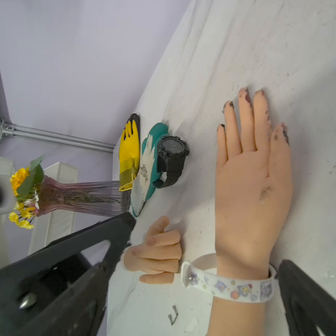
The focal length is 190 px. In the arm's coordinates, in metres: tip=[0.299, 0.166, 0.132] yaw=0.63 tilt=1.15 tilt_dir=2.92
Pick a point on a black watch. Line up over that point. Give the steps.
Black watch: pixel (172, 154)
Spot straight below the gripper: (309, 253)
Offset right in the image: about -0.167 m
Offset up in the image: about 0.123 m
Image right, in the arm's axes = (cos(yaw), sin(yaw)) = (cos(0.63), sin(0.63)) = (0.808, 0.589)
Image up, in the arm's axes = (-sin(yaw), cos(yaw)) = (-0.589, 0.808)
Move = offset right * image right + offset up * image up = -0.167 * (0.808, 0.589) + 0.123 * (-0.589, 0.808) = (-0.207, 0.001) m
Target = tip + move = (0.299, 0.166) + (-0.207, 0.001) = (0.092, 0.167) m
Length of the move = sqrt((-0.207)^2 + 0.001^2) = 0.207 m
Lined up already (within 0.02 m)? 0.207 >= 0.02, so no
